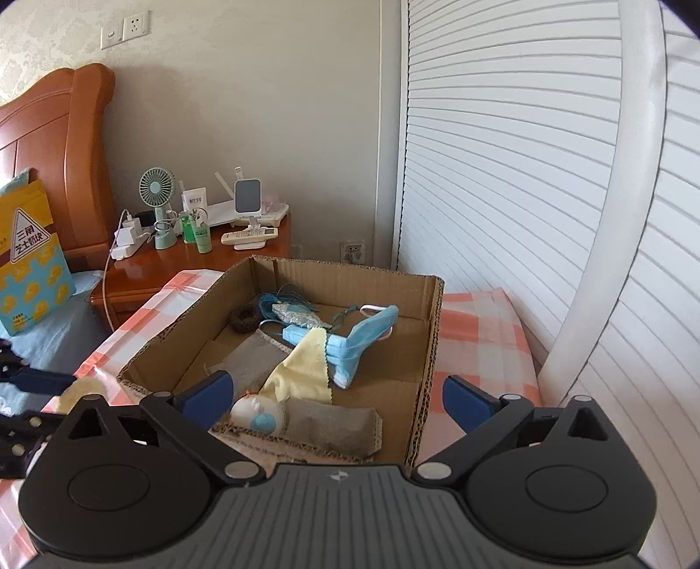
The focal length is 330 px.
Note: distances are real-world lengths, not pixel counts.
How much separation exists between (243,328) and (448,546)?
13.88 inches

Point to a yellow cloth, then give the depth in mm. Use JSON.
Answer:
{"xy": [302, 372], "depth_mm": 297}

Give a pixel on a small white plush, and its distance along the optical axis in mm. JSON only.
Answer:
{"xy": [258, 416], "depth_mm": 220}

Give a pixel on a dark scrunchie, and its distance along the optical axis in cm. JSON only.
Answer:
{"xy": [243, 320], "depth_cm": 38.1}

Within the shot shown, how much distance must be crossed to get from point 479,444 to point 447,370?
0.277m

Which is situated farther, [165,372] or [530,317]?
[530,317]

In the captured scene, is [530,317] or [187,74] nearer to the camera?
[530,317]

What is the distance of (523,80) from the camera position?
0.313 metres

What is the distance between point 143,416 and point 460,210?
61.3 cm

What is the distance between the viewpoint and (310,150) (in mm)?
871

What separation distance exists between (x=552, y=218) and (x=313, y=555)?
16.39 inches

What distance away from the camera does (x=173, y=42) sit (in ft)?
1.995

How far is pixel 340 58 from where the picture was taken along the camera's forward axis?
0.723 metres

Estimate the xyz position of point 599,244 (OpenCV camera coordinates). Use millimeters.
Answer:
(234, -49, 223)

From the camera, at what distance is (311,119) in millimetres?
820

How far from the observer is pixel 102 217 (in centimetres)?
66.9

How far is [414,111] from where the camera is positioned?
2.376 feet

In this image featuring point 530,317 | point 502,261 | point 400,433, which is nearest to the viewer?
point 400,433

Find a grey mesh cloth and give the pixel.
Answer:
(337, 427)

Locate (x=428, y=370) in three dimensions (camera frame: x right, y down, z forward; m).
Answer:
(0.067, 0.054, 0.237)

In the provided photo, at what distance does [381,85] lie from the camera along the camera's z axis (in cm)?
76.7
